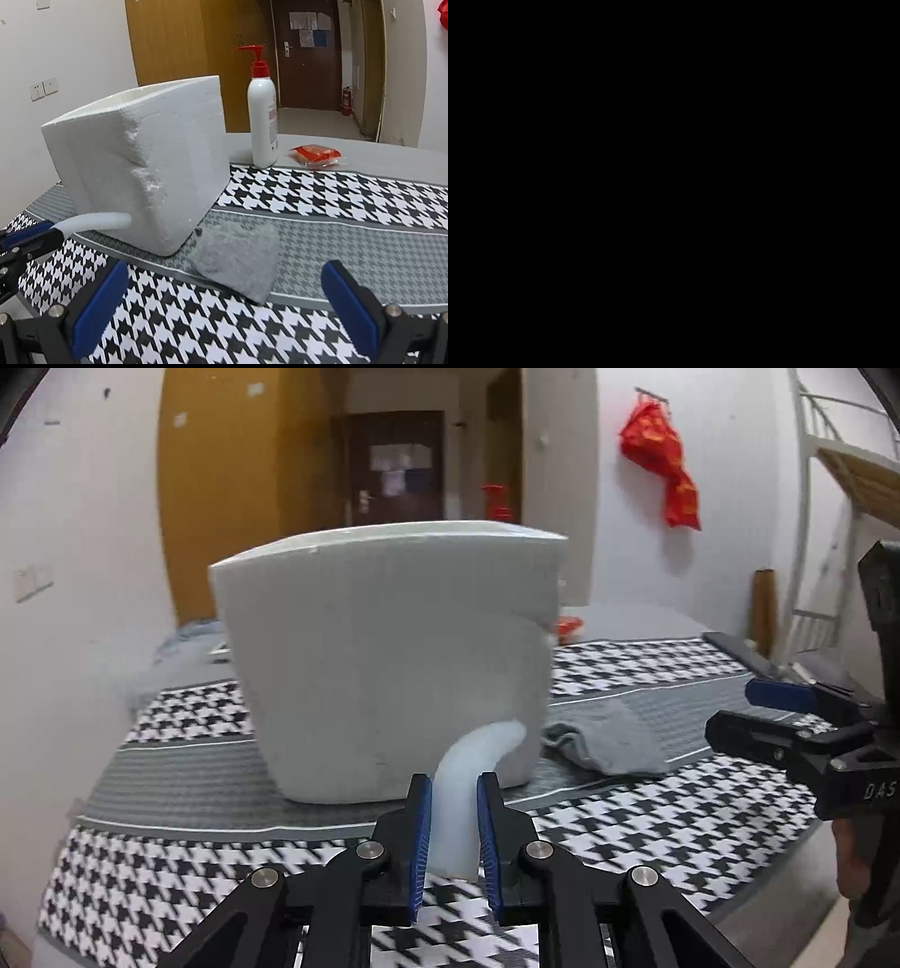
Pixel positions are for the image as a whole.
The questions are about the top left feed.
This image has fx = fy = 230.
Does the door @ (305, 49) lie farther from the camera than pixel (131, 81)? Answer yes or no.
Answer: yes
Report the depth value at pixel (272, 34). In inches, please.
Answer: The camera is 117.7 inches from pixel (272, 34).
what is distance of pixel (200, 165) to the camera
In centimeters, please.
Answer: Depth: 26.4 centimeters.
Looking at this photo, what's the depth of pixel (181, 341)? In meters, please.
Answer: 0.152 meters from the camera.
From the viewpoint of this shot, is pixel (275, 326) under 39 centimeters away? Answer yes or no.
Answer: yes
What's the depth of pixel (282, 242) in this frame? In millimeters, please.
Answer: That's 237 millimeters.
